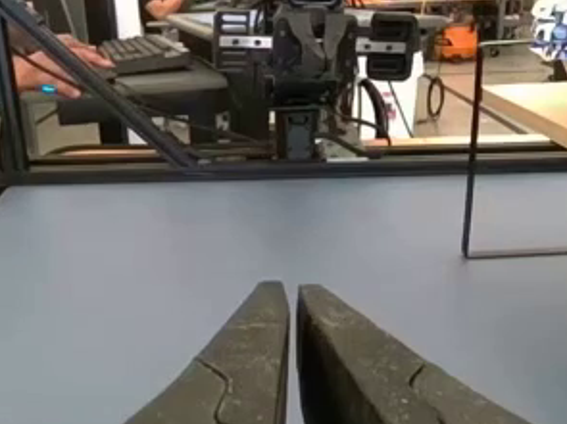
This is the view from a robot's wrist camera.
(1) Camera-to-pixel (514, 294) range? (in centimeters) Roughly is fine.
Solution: 49 cm, roughly.
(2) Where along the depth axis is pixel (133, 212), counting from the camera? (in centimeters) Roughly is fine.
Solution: Its depth is about 66 cm.
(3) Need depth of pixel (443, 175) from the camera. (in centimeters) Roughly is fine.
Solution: Roughly 75 cm from the viewpoint.
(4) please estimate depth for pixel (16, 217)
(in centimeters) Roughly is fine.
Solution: 65 cm or so.
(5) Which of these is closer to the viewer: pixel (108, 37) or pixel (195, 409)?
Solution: Pixel (195, 409) is the nearer one.
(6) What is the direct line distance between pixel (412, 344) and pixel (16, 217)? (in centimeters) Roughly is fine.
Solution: I'd say 44 cm.
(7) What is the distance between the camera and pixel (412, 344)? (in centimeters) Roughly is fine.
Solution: Around 43 cm.
